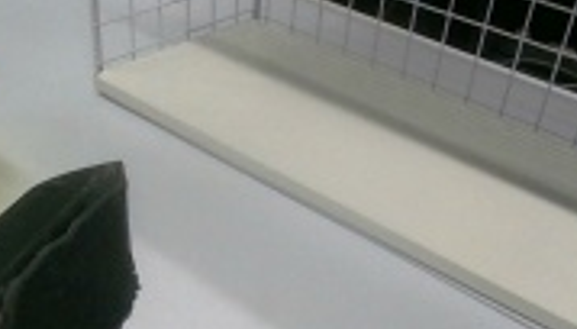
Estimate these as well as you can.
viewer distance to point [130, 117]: 43.6 centimeters
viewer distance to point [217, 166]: 40.2 centimeters
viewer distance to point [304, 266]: 33.6 centimeters
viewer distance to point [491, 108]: 46.5 centimeters
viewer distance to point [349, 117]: 43.4 centimeters
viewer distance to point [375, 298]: 32.1 centimeters
